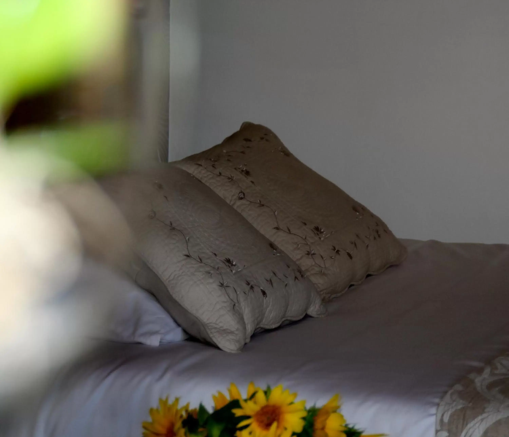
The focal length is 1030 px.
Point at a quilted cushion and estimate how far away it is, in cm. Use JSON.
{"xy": [297, 208], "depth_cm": 240.9}
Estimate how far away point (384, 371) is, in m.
1.861
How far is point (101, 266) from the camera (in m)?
2.069
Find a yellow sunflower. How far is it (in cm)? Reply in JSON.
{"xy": [232, 395], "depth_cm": 147.7}
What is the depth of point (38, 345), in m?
1.910
